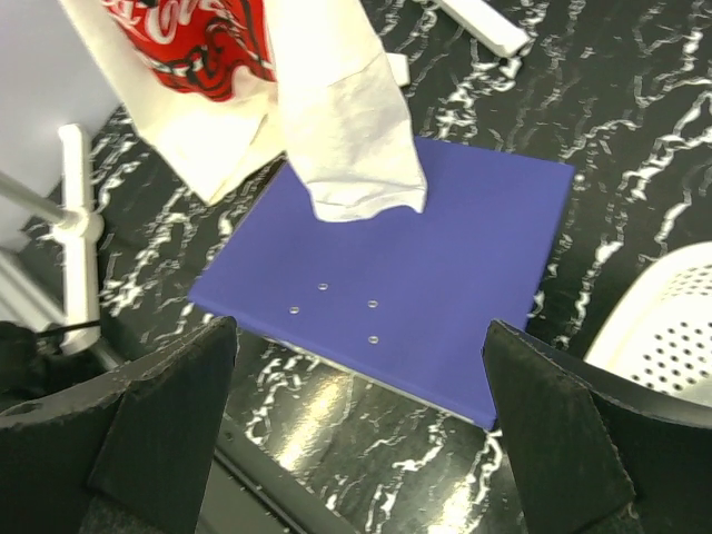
the surface at (659, 482) observed depth: 6 centimetres
farther from camera (the surface at (55, 287) vs the surface at (544, 306)): the surface at (55, 287)
depth reading for the surface at (201, 516): 45 centimetres
more distant of the surface at (391, 386) / the surface at (597, 381): the surface at (391, 386)
